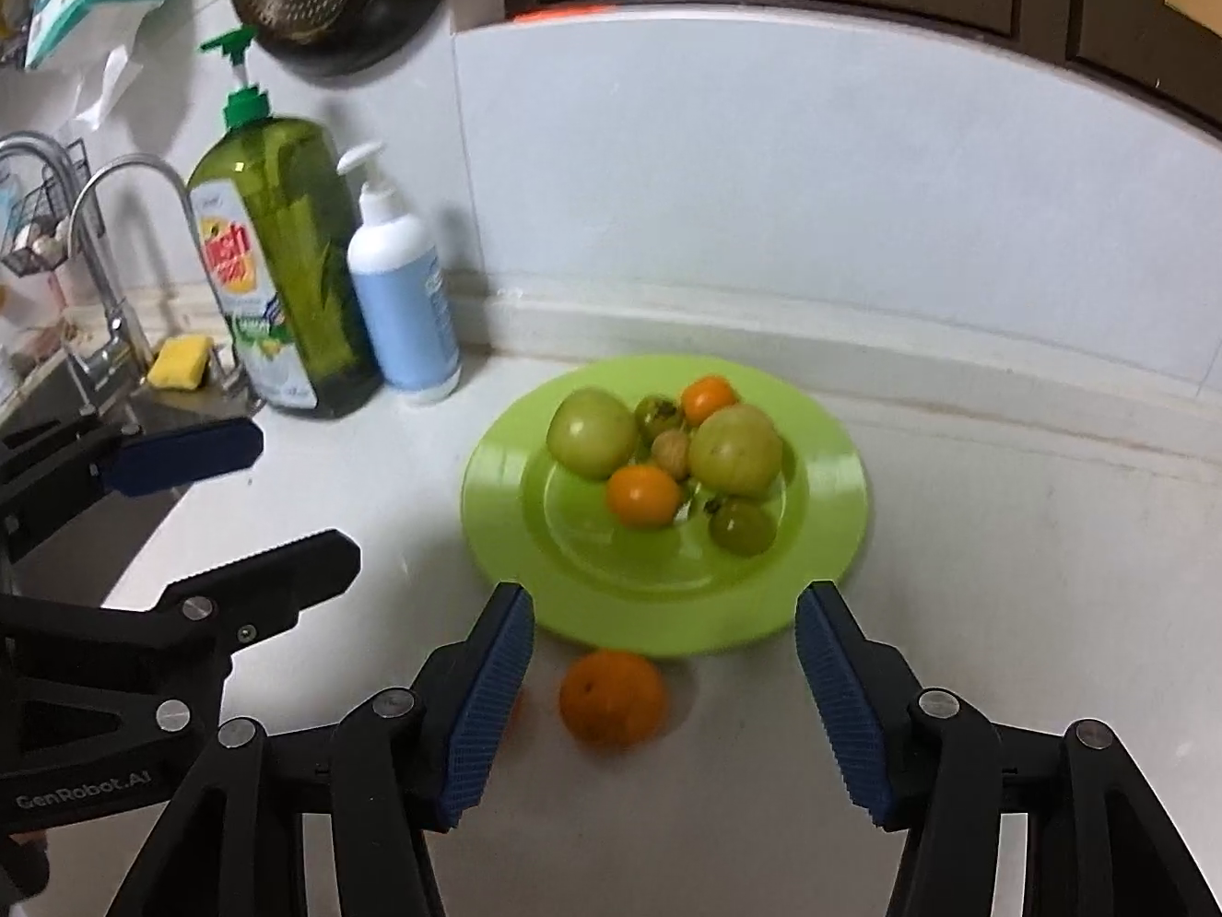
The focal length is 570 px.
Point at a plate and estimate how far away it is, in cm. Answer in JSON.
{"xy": [663, 593], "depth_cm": 26.4}
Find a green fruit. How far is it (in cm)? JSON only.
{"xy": [592, 440], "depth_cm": 30.1}
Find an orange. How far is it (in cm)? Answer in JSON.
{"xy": [612, 693], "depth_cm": 19.7}
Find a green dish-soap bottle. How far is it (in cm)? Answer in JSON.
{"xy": [269, 198], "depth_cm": 26.6}
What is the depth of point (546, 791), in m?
0.196
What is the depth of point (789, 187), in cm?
32.0
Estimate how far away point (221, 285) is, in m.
0.301
